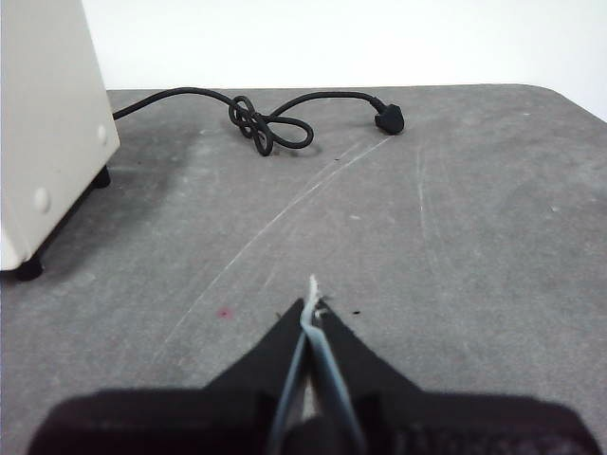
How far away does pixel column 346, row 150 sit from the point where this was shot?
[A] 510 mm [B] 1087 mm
[A] 510 mm
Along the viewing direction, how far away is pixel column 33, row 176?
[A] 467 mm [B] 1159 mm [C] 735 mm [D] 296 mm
[D] 296 mm
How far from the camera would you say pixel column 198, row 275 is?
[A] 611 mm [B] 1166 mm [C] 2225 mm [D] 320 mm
[D] 320 mm
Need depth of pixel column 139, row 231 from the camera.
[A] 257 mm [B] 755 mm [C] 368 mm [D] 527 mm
[C] 368 mm
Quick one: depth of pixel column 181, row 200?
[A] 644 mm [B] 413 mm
[B] 413 mm
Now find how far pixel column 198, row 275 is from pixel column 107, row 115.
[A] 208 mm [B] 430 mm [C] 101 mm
[A] 208 mm
